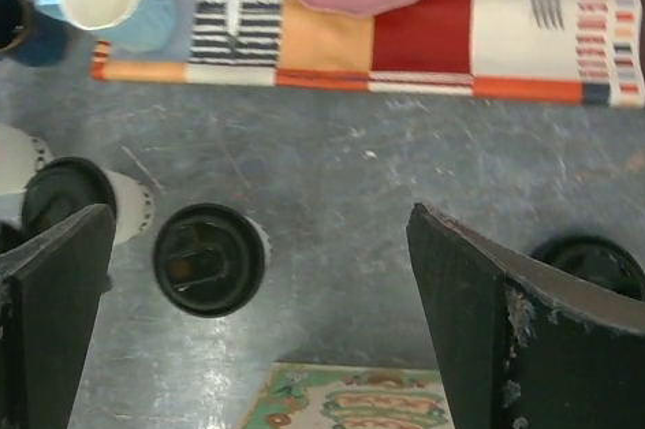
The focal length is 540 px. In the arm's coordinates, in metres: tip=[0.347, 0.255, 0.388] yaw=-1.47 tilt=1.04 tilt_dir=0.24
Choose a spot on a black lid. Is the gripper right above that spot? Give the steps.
Black lid: pixel (209, 258)
Spot straight below the gripper: (351, 222)
Error right in the picture ≈ -0.099 m
Error up in the picture ≈ -0.027 m
Picture right, in the arm's axes = (cos(yaw), sin(yaw)) = (cos(-1.47), sin(-1.47)) = (0.101, -0.995)
Picture up, in the arm's axes = (-sin(yaw), cos(yaw)) = (0.995, 0.101)
Move = error right × picture right + error up × picture up = -0.099 × (0.101, -0.995) + (-0.027) × (0.995, 0.101) = (-0.037, 0.096) m
Goal = tip + move = (0.347, 0.255) + (-0.037, 0.096) = (0.310, 0.351) m
Length of the move = √((-0.037)² + 0.096²) = 0.103 m
Lined up (within 0.02 m)? 0.103 ≥ 0.02, so no
